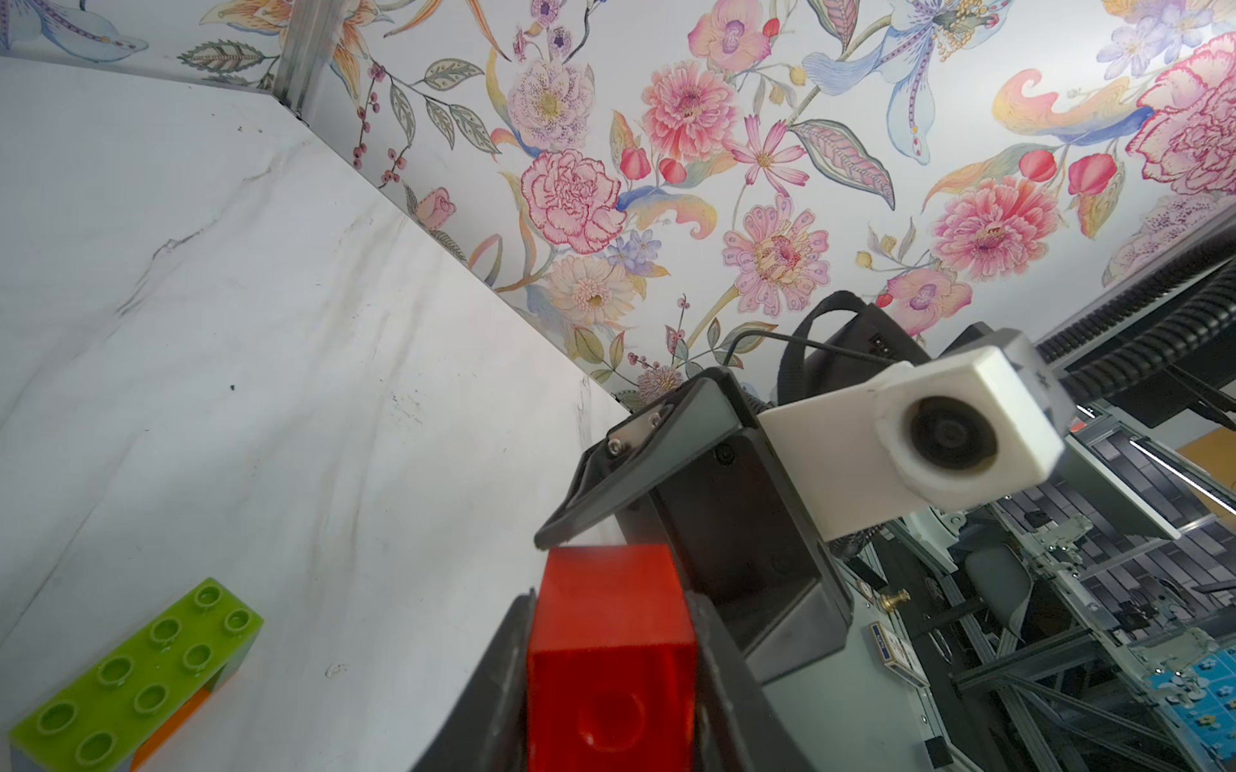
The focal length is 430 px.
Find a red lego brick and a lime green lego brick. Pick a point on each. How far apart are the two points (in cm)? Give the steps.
Red lego brick: at (611, 647), depth ≈ 7.2 cm
Lime green lego brick: at (96, 722), depth ≈ 15.4 cm
Offset in the image plane ≈ 19.8 cm
Depth offset = 15.4 − 7.2 = 8.2 cm
Straight-line distance = √(offset in the image plane² + depth offset²) = √(19.8² + 8.2²) = 21.4 cm
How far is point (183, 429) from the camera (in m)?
0.279
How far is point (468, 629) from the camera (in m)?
0.313
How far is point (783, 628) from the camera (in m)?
0.127
